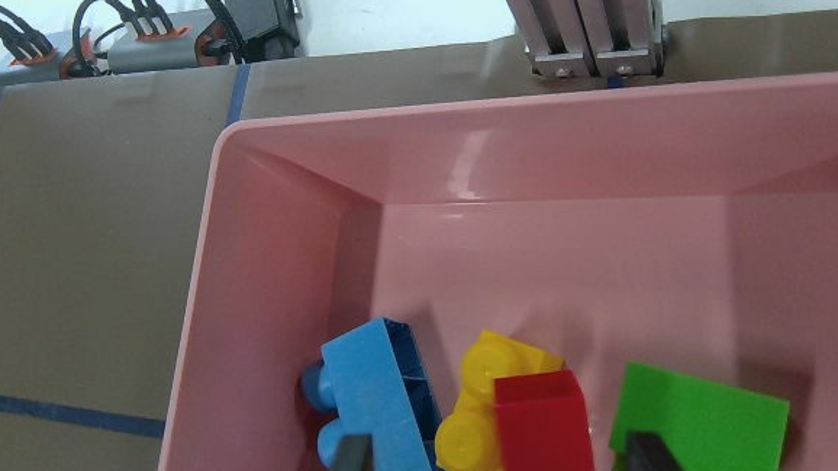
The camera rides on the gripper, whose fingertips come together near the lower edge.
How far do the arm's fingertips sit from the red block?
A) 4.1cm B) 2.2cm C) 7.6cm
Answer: C
